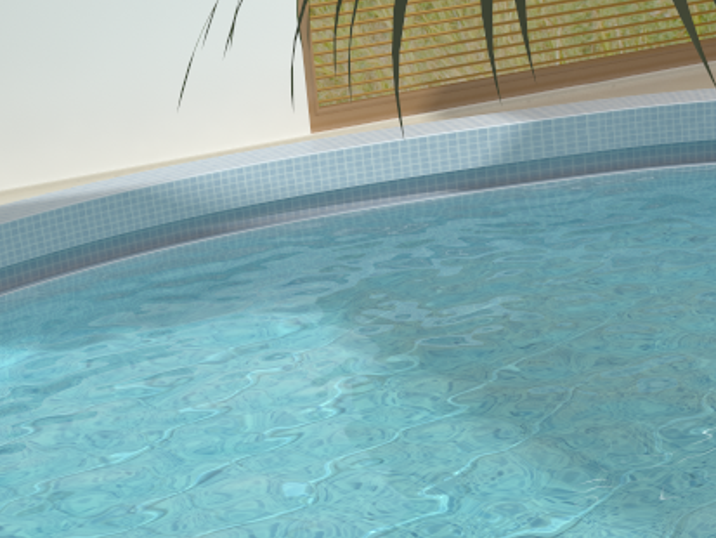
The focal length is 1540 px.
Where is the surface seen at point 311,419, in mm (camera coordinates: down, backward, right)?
(498, -5102, -157)

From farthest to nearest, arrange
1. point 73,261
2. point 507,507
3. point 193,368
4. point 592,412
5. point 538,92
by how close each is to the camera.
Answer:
point 538,92 > point 73,261 > point 193,368 > point 592,412 > point 507,507

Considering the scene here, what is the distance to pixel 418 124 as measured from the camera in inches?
325

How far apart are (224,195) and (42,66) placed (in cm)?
123

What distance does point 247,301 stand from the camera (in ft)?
21.4

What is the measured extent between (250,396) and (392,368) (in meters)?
0.53

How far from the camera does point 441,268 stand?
22.1 feet

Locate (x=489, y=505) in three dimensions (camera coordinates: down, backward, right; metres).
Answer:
(0.66, -4.32, 0.36)

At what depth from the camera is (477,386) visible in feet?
17.3

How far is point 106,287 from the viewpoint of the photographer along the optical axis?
697cm

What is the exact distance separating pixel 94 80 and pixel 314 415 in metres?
3.50

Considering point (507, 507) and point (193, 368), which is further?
point (193, 368)

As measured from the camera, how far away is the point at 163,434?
508 centimetres

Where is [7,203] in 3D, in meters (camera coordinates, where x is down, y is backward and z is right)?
(-0.32, -7.34, -1.69)

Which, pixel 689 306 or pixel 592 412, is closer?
pixel 592 412

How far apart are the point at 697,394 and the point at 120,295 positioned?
2.81 m

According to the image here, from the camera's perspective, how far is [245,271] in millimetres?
6997

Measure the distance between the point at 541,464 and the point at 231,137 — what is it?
4.23 meters

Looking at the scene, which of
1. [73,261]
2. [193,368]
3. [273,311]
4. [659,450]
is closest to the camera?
[659,450]

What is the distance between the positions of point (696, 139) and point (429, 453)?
12.8ft

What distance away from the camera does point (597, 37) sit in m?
15.6

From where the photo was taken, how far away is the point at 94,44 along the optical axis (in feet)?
26.3

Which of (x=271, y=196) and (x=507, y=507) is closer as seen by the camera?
(x=507, y=507)
